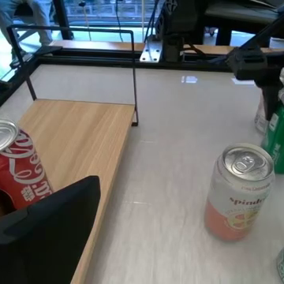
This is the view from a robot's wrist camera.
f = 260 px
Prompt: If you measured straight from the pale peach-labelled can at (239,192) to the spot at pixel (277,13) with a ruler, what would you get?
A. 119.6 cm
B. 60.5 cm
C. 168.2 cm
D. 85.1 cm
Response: D.

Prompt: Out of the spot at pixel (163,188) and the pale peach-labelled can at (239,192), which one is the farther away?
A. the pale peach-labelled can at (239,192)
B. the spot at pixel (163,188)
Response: B.

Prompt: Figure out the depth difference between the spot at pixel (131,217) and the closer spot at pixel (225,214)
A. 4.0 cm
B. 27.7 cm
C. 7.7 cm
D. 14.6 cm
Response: C.

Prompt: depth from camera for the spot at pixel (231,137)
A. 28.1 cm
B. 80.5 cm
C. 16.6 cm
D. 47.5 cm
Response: D.

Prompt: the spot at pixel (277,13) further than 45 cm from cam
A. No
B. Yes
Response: B.

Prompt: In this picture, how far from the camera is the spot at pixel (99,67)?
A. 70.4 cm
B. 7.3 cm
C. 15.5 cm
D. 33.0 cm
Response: A.

